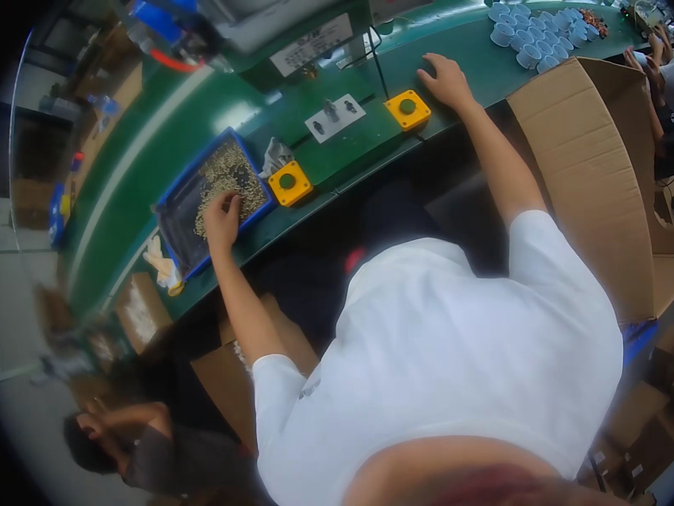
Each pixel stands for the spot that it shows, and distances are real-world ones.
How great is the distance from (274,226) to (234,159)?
197mm

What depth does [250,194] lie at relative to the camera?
0.53 m

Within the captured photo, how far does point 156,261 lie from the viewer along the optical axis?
0.60 metres

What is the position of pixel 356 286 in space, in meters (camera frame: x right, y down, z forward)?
(0.039, 0.069, 0.528)

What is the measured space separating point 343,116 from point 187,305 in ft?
1.94

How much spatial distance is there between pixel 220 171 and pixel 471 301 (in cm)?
57.8

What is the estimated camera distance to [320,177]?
450mm

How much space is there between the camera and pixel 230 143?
54.2 cm

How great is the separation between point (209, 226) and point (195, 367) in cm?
64.2

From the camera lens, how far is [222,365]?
886 millimetres

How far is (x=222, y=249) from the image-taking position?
47.5 centimetres

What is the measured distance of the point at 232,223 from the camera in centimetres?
48.7

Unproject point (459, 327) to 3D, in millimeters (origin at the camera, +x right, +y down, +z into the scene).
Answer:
(119, 73, 227)

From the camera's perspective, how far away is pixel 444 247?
52.9cm

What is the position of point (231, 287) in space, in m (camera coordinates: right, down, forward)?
(-0.205, 0.065, 0.469)

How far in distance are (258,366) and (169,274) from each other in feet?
1.27

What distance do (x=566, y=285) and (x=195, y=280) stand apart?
2.353 ft

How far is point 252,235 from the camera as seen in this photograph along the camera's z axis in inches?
20.98
